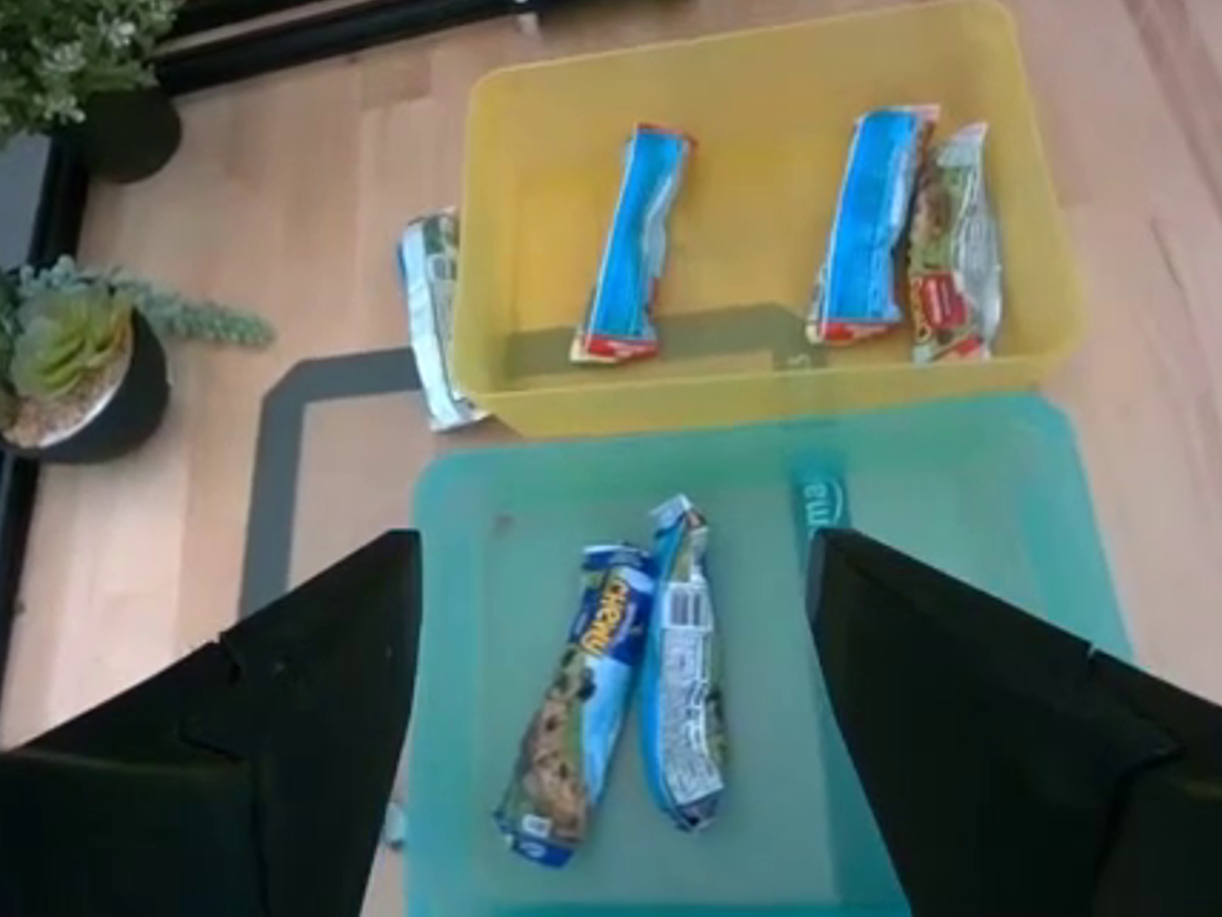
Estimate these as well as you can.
Toward which side of the frame must the teal tray at pixel [960, 469] be moved to get to the yellow tray at pixel [769, 89]? Select left or right.
(A) right
(B) left
=> (B) left
Can you confirm whether the yellow tray at pixel [769, 89] is narrower than 11 centimetres?
(A) No
(B) Yes
=> (A) No
which way does the teal tray at pixel [960, 469] move in the image to get to the yellow tray at pixel [769, 89], up or down?
(A) down
(B) up
=> (B) up
